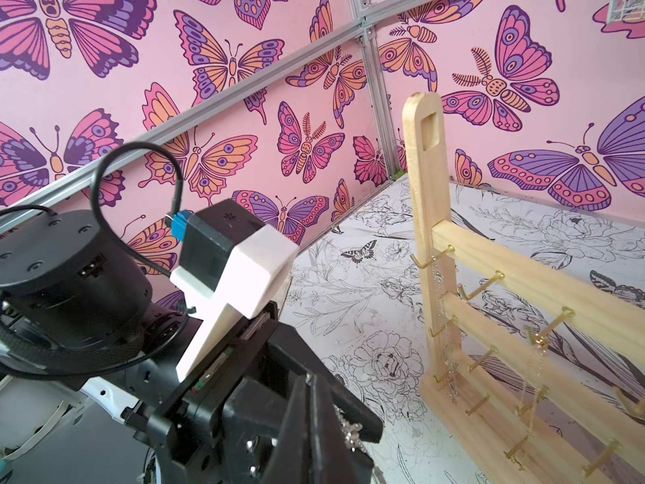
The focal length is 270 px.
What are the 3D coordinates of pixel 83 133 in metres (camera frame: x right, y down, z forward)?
(-0.449, -0.189, 0.484)

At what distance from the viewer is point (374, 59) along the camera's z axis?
0.730 metres

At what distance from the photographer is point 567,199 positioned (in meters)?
0.566

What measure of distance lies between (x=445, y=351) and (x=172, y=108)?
0.630 meters

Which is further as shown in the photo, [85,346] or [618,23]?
[618,23]

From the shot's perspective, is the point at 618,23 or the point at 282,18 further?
the point at 282,18

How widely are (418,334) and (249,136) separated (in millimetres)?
540

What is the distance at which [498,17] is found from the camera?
0.492 metres

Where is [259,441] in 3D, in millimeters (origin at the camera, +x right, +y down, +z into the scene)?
(-32, 91, 134)

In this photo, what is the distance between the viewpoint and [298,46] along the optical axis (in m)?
0.638

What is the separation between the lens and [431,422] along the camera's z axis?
1.223 feet

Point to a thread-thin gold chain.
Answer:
(542, 342)

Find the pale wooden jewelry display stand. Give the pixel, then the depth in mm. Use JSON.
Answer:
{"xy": [515, 260], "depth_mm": 193}

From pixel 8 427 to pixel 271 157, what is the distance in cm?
79.0

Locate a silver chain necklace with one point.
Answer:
[349,431]

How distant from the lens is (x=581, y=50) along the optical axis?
438 mm

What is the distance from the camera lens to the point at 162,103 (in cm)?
53.3

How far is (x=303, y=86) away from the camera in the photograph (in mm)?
676

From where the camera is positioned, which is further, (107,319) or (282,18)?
(282,18)

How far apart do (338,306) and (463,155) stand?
1.565 feet
